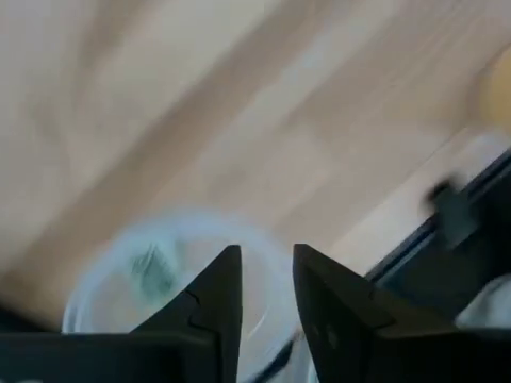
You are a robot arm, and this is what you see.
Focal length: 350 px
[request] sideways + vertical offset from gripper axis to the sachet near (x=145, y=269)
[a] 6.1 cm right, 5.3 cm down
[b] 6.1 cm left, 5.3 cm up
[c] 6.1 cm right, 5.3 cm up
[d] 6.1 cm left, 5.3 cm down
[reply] [d]
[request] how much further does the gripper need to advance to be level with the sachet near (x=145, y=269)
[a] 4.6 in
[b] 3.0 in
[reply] [b]
